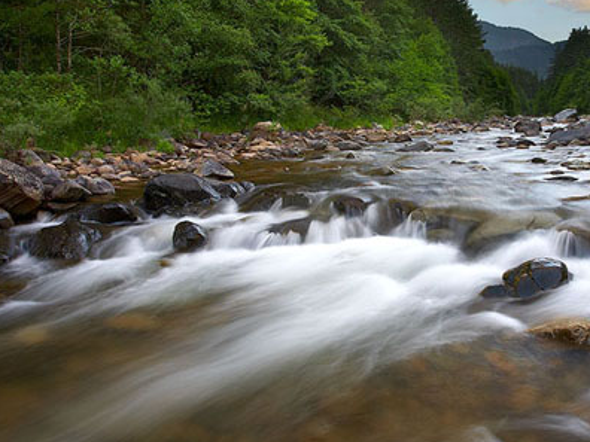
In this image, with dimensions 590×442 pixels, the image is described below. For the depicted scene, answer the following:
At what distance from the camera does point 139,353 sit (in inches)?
140

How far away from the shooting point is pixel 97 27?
11543 mm

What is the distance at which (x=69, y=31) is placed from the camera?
11.2 meters

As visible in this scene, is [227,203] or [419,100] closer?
[227,203]

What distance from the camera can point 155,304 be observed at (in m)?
4.40

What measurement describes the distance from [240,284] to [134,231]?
6.14 ft

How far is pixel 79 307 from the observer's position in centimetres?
447

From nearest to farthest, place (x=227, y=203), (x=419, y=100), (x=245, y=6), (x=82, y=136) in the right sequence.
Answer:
(x=227, y=203)
(x=82, y=136)
(x=245, y=6)
(x=419, y=100)

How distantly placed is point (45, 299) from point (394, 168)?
7037mm

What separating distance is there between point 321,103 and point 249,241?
15265 millimetres

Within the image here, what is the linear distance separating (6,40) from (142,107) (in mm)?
3412

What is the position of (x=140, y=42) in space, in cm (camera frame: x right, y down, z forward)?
(-431, -523, 1340)

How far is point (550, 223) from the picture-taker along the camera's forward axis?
16.0 ft

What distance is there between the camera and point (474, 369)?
273cm

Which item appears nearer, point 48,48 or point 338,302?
point 338,302

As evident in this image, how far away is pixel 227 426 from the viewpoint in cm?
263

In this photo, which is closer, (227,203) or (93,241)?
(93,241)

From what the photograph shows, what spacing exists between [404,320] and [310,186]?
4512mm

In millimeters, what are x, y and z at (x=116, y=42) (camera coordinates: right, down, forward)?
(-4448, -4659, 12052)

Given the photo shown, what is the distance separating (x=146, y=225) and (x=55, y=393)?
3362 millimetres

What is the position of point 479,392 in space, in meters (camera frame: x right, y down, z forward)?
(1.11, 1.02, 2.50)

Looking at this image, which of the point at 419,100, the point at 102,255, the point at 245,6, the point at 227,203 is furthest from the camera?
the point at 419,100

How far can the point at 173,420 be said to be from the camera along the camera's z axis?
8.97 feet
